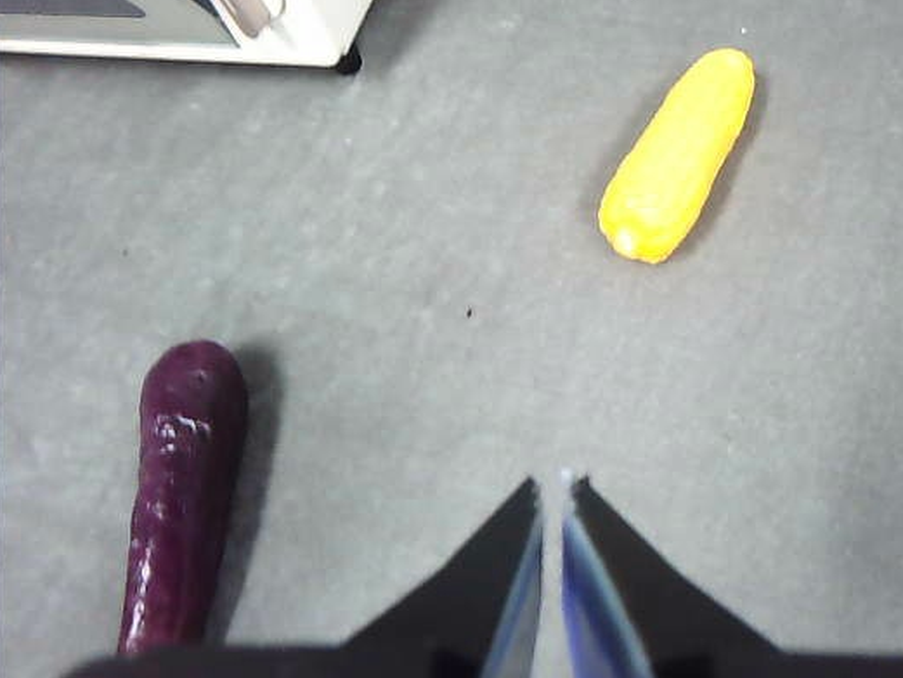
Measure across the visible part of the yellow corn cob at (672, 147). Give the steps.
Physical size: about 4.0 cm
Endpoints: (646, 132), (717, 175)
Size in the image = sqrt((717 - 646)^2 + (175 - 132)^2) = 83 px
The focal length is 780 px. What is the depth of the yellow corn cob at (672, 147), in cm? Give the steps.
Distance from the camera = focal length * physical size / size in the image = 780 * 4.0 / 83 = 37.6 cm
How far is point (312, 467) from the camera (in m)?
0.36
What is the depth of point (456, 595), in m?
0.09
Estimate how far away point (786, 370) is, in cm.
34.8
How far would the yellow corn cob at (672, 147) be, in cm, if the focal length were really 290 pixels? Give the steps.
Distance from the camera = focal length * physical size / size in the image = 290 * 4.0 / 83 = 14.0 cm
